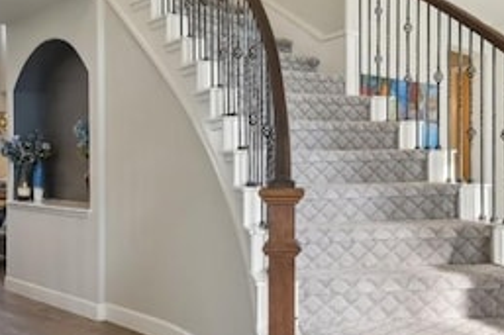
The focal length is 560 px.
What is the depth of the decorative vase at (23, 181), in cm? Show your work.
Edges: (22, 162), (22, 201)
Real size: about 36.4 cm
Apparent size = 201 - 162 = 39 px
Distance from the camera = focal length * real size / apparent size = 560 * 36.4 / 39 = 522.7 cm
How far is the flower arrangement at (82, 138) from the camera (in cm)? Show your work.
Edges: (81, 118), (84, 158)
Real size: about 35.0 cm
Apparent size = sqrt((84 - 81)^2 + (158 - 118)^2) = 40 px
Distance from the camera = focal length * real size / apparent size = 560 * 35.0 / 40 = 490.0 cm
